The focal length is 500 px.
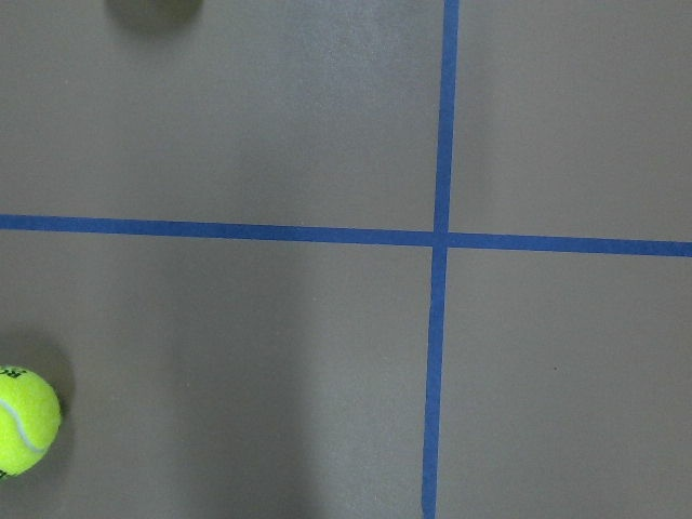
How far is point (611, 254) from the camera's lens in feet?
1.111

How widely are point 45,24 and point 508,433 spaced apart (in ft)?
1.375

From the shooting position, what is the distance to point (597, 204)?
33.8 cm

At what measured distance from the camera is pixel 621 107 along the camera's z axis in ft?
1.104

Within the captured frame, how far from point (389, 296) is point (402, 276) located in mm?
17

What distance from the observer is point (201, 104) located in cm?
33.7

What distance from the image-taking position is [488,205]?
0.338m

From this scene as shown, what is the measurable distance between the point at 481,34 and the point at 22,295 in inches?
14.07

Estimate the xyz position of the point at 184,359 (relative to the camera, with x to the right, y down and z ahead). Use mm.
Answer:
(-110, 69, 339)

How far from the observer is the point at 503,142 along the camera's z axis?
0.337 meters

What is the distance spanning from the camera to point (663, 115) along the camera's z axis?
1.104ft

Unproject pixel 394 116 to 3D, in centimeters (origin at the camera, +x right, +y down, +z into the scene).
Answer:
(3.2, -9.5, 33.7)

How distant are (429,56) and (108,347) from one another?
293 mm

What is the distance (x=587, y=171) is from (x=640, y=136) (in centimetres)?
4.3

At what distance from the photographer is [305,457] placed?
340 mm

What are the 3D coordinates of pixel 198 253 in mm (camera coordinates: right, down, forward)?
(-100, -3, 337)

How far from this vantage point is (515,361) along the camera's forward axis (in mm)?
340

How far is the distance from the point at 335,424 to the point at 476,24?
0.287 m
